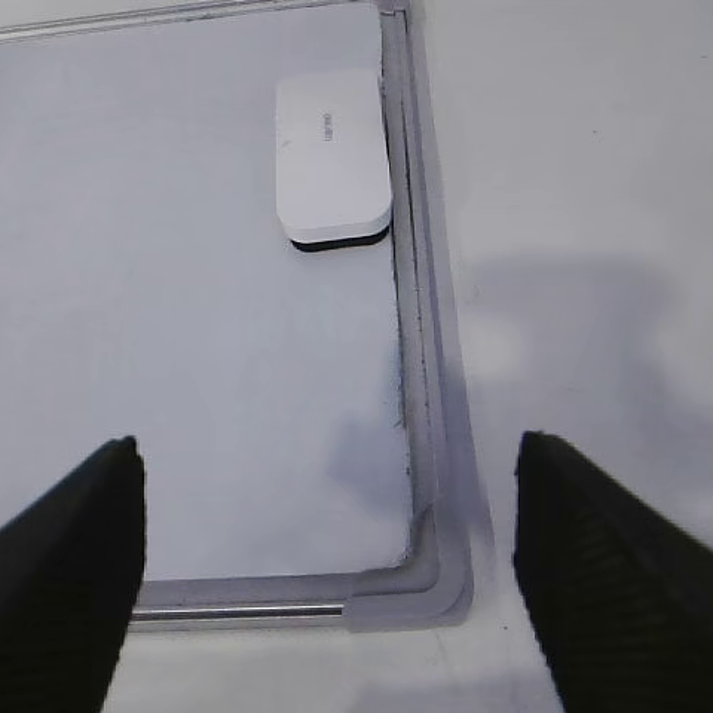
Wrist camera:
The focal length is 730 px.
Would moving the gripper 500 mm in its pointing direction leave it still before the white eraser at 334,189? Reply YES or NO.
NO.
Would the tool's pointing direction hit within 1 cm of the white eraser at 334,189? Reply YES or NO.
NO.
